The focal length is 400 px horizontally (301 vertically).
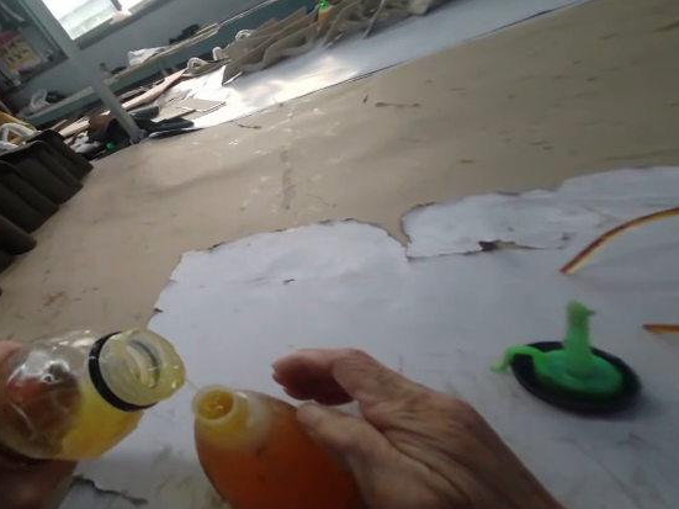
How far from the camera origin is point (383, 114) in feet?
2.07

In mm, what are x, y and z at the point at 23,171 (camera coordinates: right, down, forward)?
(-570, -211, 597)

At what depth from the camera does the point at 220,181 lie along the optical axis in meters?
0.59

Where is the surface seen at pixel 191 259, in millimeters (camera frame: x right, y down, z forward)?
(-152, 11, 431)

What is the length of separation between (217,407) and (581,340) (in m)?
0.15

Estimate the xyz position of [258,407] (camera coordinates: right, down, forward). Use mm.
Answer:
(-35, 93, 194)

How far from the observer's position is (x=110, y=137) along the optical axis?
90.9 cm

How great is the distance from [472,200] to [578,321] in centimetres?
21.6

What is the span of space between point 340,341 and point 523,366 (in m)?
0.09

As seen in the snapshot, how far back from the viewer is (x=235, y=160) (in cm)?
63.7

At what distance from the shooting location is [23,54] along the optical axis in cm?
380.3

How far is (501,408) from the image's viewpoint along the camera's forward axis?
0.857 ft

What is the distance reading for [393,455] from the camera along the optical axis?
169 millimetres

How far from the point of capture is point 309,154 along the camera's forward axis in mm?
591

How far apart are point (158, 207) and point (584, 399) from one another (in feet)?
1.67

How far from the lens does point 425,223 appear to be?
0.40 meters
